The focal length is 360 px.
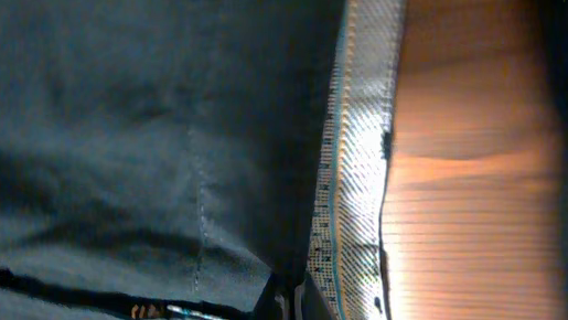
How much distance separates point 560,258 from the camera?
0.472 feet

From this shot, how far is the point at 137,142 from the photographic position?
0.551 ft

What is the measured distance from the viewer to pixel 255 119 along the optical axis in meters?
0.155

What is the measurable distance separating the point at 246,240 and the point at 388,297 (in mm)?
72

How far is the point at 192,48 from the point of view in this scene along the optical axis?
153mm

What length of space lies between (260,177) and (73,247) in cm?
11.2

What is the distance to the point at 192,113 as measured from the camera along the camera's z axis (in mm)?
160

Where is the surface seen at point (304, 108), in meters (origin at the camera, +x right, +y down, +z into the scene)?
(0.009, -0.021, 0.148)

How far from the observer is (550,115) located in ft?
0.427

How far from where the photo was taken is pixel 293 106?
149 millimetres

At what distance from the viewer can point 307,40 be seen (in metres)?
0.141

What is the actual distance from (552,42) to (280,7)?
9.8 centimetres

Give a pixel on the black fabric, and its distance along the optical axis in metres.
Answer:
(106, 139), 0.170 metres

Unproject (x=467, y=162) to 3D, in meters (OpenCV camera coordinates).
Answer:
(0.073, 0.001, 0.141)

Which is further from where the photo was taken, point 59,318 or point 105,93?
point 59,318

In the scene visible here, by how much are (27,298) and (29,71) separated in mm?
134

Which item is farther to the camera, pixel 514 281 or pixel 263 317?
pixel 514 281

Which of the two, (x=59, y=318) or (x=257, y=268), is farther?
(x=59, y=318)
